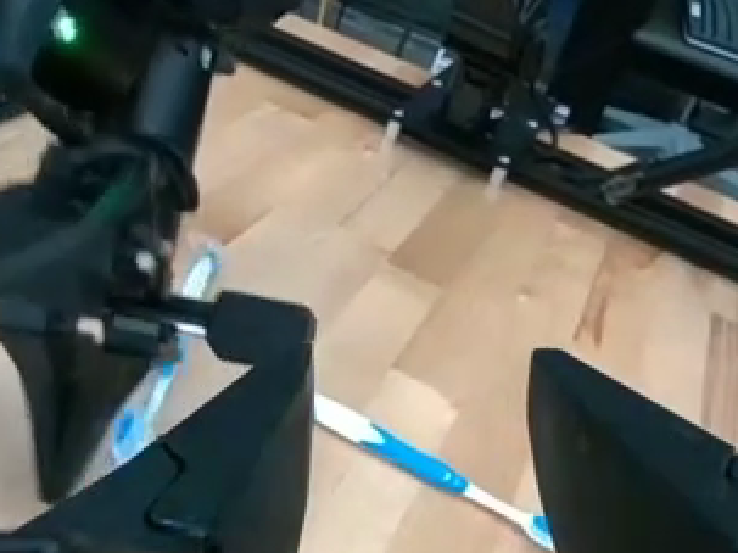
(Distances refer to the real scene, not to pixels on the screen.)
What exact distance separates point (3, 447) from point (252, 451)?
1.119ft

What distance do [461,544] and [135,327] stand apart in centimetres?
19.6

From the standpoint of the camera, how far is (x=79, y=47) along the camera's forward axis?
10.72 inches

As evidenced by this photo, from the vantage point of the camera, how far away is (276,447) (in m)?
0.079

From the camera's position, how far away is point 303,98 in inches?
29.74

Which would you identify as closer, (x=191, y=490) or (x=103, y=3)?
(x=191, y=490)

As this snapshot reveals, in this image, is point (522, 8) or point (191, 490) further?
point (522, 8)

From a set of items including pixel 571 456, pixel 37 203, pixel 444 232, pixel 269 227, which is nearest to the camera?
pixel 571 456

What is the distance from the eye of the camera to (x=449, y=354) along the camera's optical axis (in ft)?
1.674

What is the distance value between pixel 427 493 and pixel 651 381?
21.2 centimetres

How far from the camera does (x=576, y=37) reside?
1.079 metres

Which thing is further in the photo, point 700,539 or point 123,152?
point 123,152

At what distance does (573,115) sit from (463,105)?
47.8 centimetres

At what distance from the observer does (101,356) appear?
0.318m

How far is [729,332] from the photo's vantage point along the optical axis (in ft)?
2.037

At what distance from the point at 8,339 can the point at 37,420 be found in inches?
1.42

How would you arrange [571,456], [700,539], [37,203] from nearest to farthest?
[700,539]
[571,456]
[37,203]

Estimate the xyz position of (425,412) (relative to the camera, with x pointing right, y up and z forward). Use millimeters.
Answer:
(32, -79, 461)

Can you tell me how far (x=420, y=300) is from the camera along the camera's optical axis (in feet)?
1.799

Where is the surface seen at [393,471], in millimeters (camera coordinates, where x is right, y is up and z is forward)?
(12, -102, 420)

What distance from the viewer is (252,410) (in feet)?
0.273

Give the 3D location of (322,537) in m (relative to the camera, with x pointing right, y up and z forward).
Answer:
(-0.022, -0.123, 0.376)

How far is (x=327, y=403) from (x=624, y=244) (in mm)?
359
